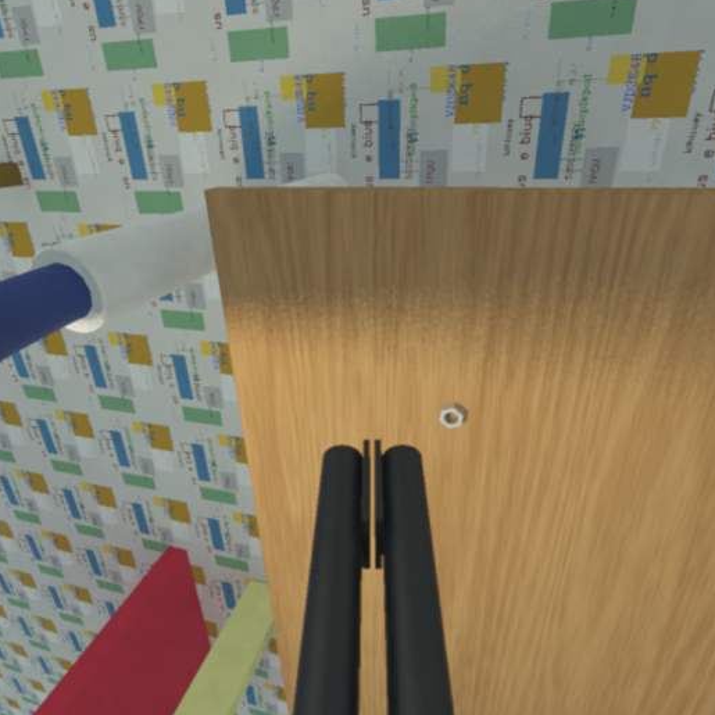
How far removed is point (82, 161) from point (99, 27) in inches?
13.43

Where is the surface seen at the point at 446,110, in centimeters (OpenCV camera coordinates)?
(19.4, -53.8, 102.3)

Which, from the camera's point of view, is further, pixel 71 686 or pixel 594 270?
pixel 71 686

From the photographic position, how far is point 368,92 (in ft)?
3.447

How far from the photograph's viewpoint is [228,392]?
154.2 centimetres

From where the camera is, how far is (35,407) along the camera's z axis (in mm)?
1847

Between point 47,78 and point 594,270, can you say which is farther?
point 47,78

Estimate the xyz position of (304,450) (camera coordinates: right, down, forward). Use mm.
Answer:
(-55, 98, 501)

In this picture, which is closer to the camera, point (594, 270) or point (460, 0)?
point (594, 270)

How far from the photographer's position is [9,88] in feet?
4.248

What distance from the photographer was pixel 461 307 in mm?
387

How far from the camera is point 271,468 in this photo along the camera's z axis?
52.6 centimetres

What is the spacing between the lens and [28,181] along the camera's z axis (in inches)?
55.41

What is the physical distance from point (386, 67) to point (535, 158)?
379 millimetres

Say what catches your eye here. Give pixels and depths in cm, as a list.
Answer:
- nut [451,421]: 43.0 cm

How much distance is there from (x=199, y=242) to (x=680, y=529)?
23.64 inches

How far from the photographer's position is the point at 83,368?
1681mm

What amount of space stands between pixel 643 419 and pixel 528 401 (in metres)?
0.090
